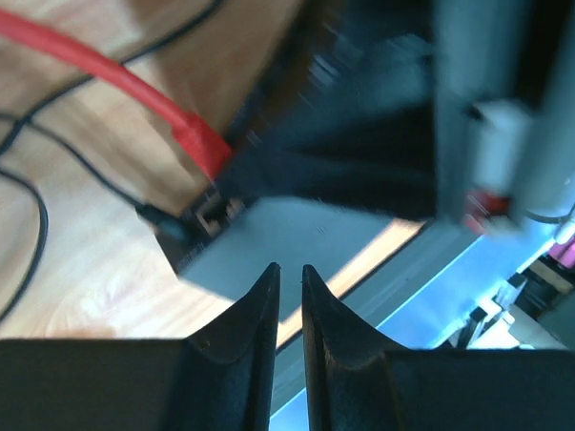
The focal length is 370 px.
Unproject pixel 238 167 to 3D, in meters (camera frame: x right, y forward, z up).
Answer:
(-0.016, 0.121, 0.016)

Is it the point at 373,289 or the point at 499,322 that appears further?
the point at 499,322

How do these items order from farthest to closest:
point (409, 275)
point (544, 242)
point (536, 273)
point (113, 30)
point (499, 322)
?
point (536, 273), point (499, 322), point (544, 242), point (409, 275), point (113, 30)

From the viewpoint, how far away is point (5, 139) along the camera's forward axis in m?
0.104

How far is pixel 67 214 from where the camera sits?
5.04 inches

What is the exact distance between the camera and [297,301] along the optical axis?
0.698 ft

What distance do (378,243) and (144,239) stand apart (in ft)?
0.621

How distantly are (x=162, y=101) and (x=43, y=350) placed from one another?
9.1 centimetres

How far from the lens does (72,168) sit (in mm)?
120

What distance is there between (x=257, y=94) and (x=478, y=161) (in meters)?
0.070

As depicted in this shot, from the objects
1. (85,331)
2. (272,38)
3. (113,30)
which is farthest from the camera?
(85,331)

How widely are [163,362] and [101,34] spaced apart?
101mm

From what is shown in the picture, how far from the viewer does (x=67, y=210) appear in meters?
0.127

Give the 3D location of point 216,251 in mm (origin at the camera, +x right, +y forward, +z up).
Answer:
(-28, 147, -14)

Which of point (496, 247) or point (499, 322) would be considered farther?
point (499, 322)

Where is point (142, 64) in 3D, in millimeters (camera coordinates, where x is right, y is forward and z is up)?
(-43, 112, 45)

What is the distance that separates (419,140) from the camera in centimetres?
9.5

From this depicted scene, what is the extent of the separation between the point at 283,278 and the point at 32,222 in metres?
0.110

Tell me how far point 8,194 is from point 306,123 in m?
0.094

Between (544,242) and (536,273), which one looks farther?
(536,273)

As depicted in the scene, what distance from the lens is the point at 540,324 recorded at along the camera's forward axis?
12.778ft

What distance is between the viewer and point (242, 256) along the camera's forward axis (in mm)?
159

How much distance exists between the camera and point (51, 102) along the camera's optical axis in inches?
4.11
